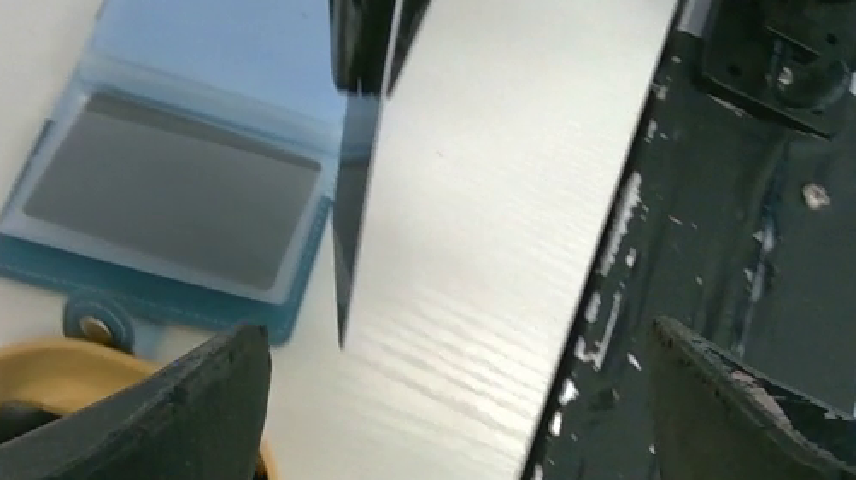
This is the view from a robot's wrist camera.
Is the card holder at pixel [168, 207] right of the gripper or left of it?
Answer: I'd say left.
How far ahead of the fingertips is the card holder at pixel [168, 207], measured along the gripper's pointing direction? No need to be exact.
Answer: 9 centimetres along the approach axis.
